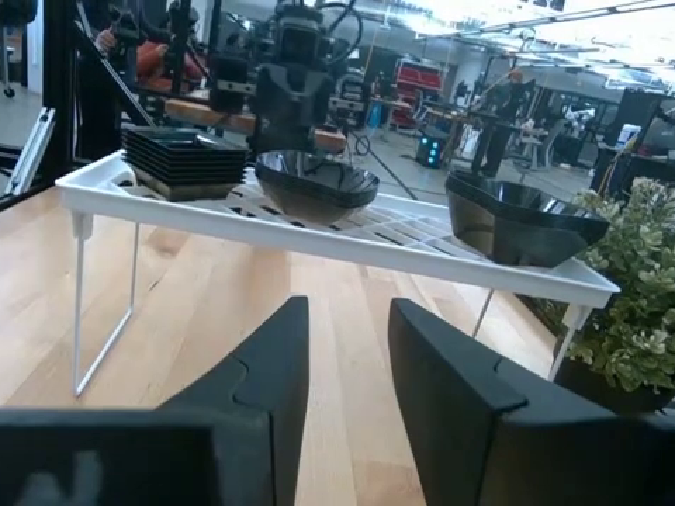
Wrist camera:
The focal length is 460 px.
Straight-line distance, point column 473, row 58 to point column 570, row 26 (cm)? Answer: 81.8
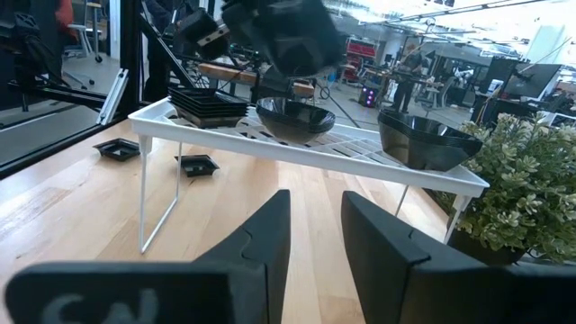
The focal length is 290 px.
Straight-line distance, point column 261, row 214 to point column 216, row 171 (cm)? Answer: 45.9
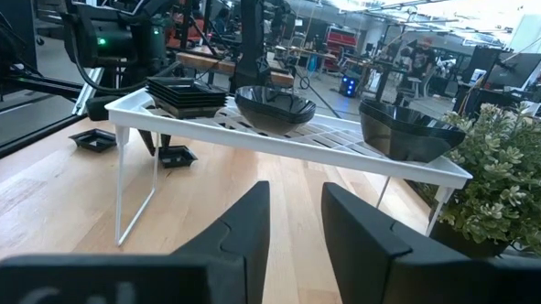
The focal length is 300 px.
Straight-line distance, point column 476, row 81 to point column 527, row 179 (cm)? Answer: 393.5
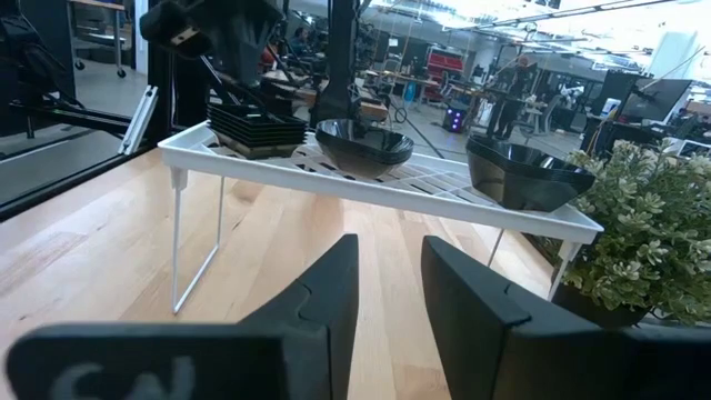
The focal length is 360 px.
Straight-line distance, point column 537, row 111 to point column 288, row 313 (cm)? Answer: 462.4
